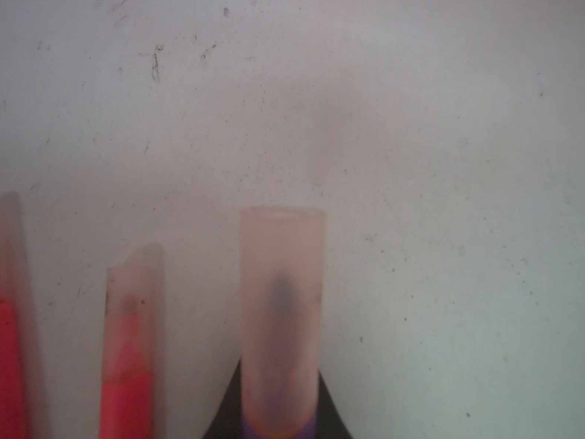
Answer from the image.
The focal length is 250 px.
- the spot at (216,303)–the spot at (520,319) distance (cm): 13.5
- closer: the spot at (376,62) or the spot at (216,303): spot at (216,303)
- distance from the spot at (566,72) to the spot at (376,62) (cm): 12.5
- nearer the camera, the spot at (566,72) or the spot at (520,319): spot at (520,319)
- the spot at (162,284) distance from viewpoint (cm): 9.7
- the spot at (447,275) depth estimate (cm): 11.9
